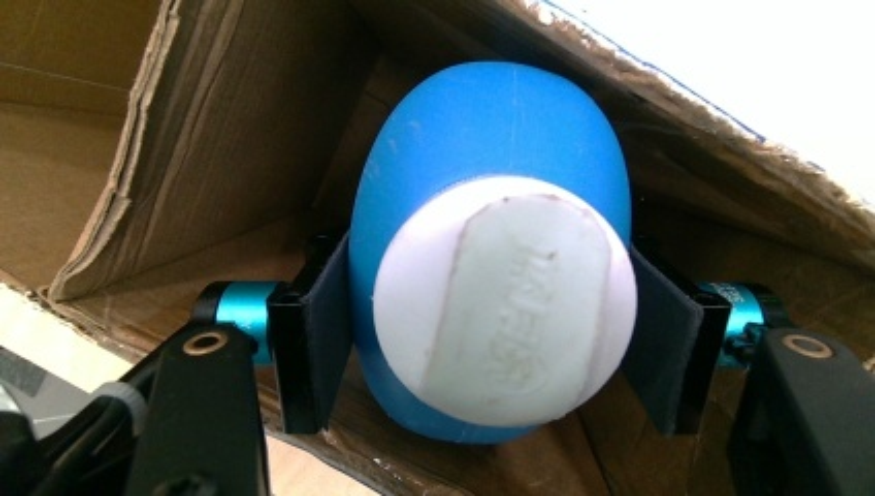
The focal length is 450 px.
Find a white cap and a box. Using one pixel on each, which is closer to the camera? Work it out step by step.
White cap: pixel (506, 284), depth ~ 6.7 cm
Box: pixel (265, 87), depth ~ 12.5 cm
Depths: 6.7 < 12.5
Closer to the camera: white cap
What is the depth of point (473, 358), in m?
0.07
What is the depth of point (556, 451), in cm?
14.6
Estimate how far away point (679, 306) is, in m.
0.08
